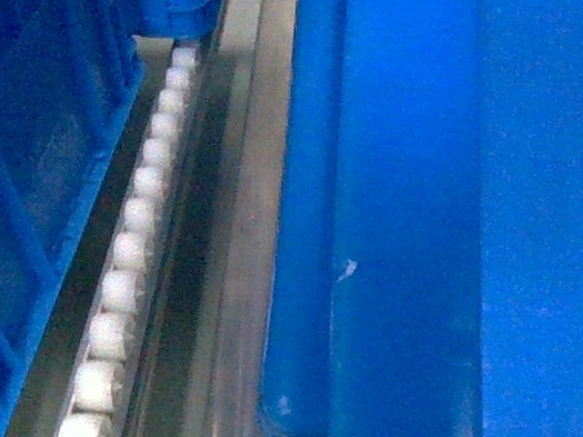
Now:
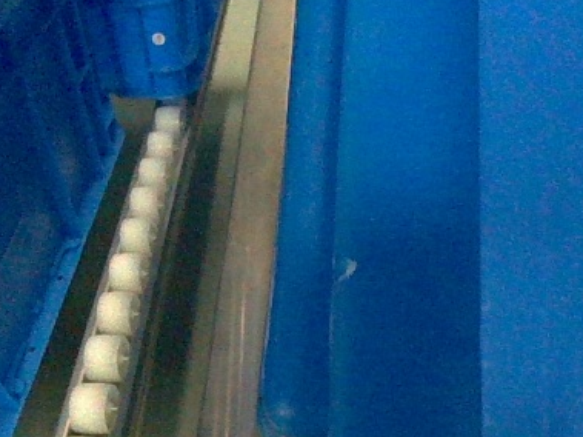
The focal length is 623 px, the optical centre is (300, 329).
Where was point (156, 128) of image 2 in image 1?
[173, 65]
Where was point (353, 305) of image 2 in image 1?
moved
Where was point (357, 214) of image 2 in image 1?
moved
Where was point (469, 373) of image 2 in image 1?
on the gripper
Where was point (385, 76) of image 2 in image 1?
moved
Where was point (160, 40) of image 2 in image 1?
out of view
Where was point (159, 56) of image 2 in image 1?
out of view
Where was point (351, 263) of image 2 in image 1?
moved
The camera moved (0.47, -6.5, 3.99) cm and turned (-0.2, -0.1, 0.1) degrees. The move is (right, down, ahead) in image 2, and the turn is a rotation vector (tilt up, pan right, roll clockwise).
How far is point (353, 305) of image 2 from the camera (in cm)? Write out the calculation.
Match in image 1: it moved, so can't triangulate
Estimated depth: about 6.3 cm
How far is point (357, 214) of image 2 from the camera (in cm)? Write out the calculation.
Match in image 1: it moved, so can't triangulate
Estimated depth: about 6.6 cm
